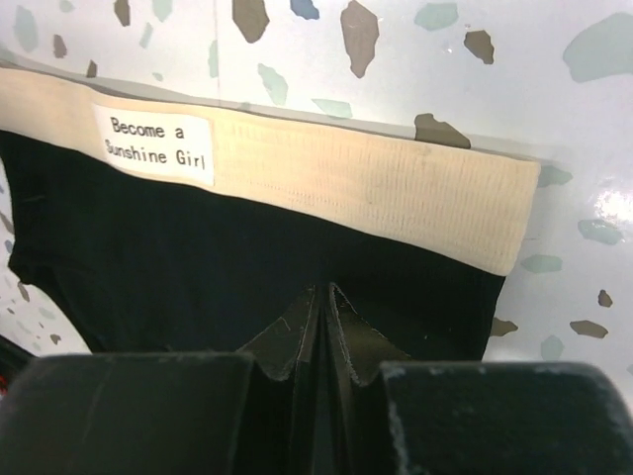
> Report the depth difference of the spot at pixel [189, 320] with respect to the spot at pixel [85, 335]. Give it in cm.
-6.4
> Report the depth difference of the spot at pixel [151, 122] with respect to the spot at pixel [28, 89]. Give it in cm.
-2.7
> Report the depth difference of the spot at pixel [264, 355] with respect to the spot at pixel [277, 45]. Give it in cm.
-5.2
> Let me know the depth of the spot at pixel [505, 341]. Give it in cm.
14.2
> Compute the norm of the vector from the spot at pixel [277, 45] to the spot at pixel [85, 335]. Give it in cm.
26.2
